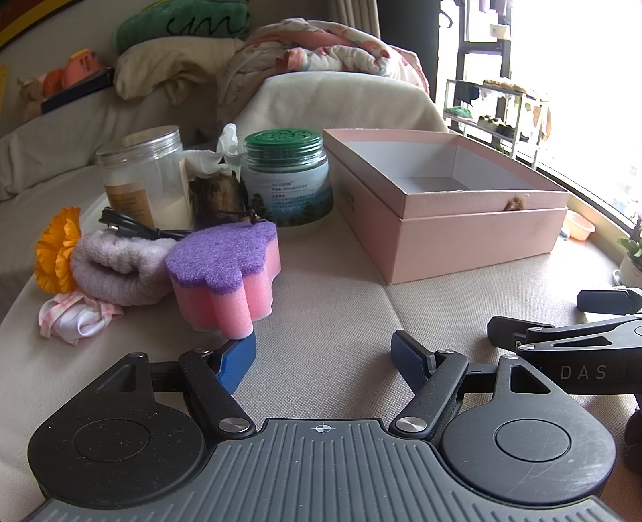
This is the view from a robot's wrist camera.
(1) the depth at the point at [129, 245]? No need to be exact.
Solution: 17 cm
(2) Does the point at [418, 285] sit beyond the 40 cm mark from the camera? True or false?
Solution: False
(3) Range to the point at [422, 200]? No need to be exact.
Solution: 17 cm
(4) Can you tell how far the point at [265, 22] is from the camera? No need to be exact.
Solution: 87 cm
